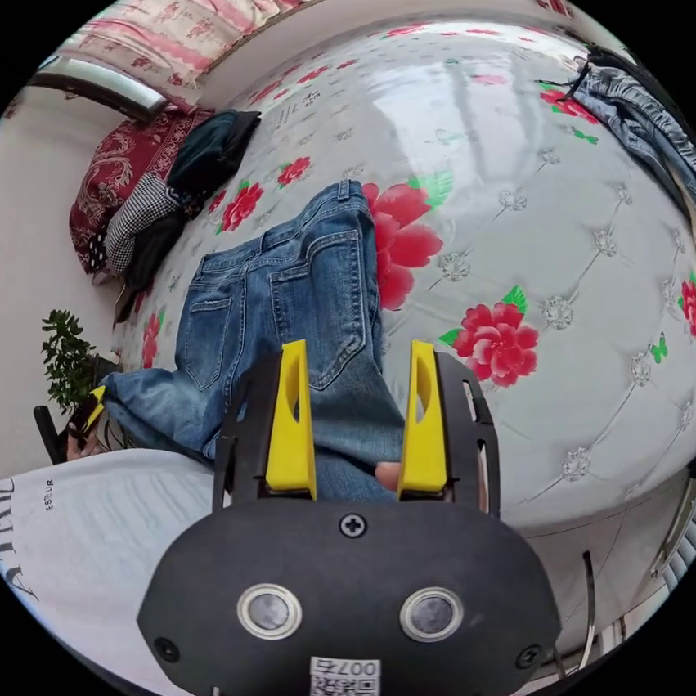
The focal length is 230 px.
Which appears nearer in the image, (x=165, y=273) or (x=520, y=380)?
(x=520, y=380)

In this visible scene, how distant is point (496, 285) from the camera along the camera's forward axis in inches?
10.65

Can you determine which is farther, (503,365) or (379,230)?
(379,230)

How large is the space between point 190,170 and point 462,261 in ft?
3.644

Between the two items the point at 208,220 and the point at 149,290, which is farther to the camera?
the point at 149,290

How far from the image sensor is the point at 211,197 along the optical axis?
0.790m

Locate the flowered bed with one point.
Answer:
(540, 217)

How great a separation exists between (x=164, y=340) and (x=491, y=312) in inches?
41.72

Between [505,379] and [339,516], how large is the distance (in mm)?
289

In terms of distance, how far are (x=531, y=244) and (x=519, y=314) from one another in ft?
0.365

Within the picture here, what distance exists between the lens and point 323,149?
0.488 metres

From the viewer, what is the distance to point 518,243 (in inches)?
10.17

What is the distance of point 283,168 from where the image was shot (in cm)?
55.6

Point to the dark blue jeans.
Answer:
(294,291)

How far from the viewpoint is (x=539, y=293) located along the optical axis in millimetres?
241

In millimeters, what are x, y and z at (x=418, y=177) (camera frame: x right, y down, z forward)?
(132, -317, 346)

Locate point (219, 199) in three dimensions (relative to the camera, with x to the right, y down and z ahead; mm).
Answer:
(-521, -602, 733)

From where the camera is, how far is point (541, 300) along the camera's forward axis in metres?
0.239

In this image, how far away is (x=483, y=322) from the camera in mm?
275
